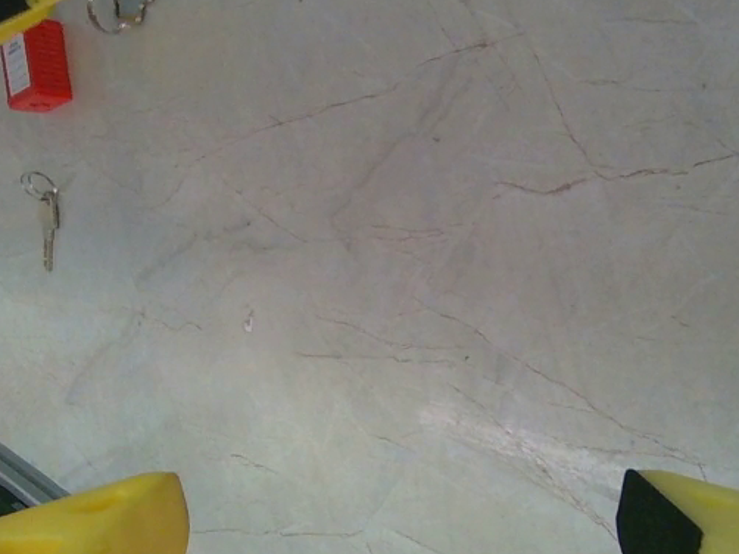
What's the left-right and up-down distance between where the gripper is pointing and the red padlock at 36,53 (metres)? Tell me briefly. -> 0.205 m to the left and 0.046 m up, roughly.
What lateral offset do the fingertips have to make up to be aligned with the small key at 49,208 (metres)? Tell me briefly. -> 0.224 m to the left, more or less.
How far ahead, along the approach direction, is the red padlock at 36,53 from the gripper fingers (metres)? Tell me briefly. -> 0.278 m forward.
how much further forward from fingertips to the small key at 49,208
Use metres. Tell me briefly. -> 0.284 m forward.
